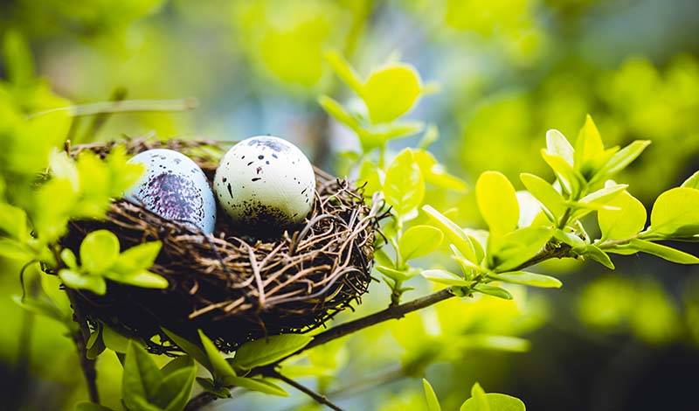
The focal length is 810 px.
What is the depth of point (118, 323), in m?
0.189
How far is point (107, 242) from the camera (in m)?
0.161
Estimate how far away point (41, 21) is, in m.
0.305
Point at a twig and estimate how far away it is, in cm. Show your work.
Position in the image: (83, 348)
Opposite edges: (70, 289), (95, 403)
Span in the image = √((95 − 70)² + (403 − 289)²) = 117 px
Real span ≈ 3.0 cm
Depth = focal length × real span / span in the image = 810 × 3.0 / 117 = 20.8 cm
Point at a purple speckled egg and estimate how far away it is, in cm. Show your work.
Position in the image: (265, 184)
Opposite edges: (216, 170), (313, 196)
Span in the image = √((313 − 216)² + (196 − 170)²) = 100 px
Real span ≈ 2.8 cm
Depth = focal length × real span / span in the image = 810 × 2.8 / 100 = 22.7 cm
